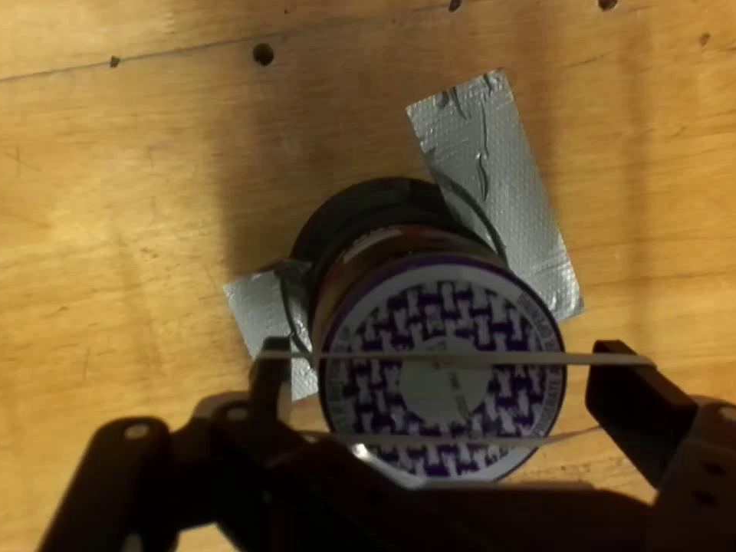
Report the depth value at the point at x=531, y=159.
about 0.278 m

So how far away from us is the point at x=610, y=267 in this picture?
about 0.289 m

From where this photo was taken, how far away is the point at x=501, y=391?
about 0.154 m

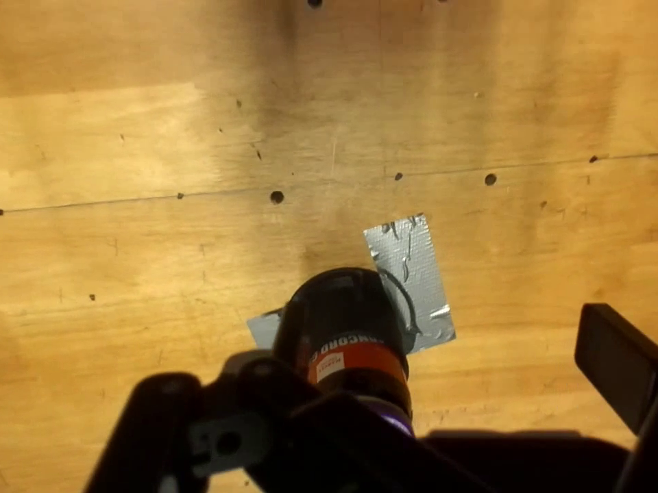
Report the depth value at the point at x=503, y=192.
about 0.379 m

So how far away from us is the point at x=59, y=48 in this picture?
about 0.323 m

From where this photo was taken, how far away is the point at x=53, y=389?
about 0.444 m

